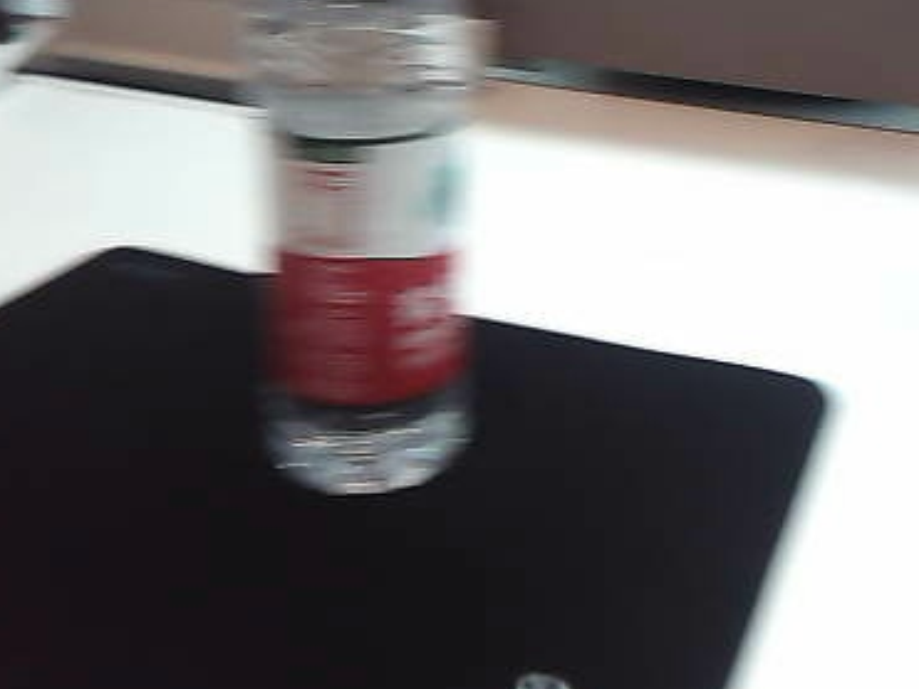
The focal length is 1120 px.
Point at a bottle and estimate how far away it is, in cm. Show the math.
Pixel: (360, 70)
Edge pixels: (263, 114), (461, 114)
Size in pixels = 461 - 263 = 198 px
Actual size: about 5.8 cm
Depth = focal length * actual size / size in pixels = 1120 * 5.8 / 198 = 32.8 cm
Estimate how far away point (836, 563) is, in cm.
36.6
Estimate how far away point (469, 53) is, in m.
0.79
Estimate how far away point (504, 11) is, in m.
0.81
